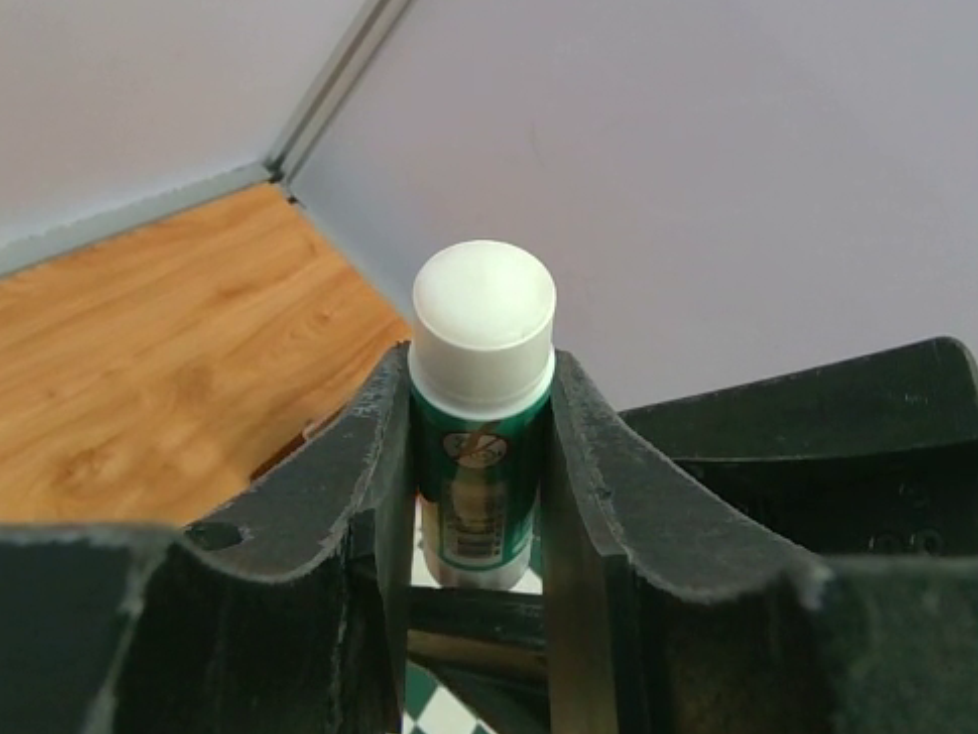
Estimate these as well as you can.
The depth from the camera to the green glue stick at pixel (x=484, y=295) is 11 cm.
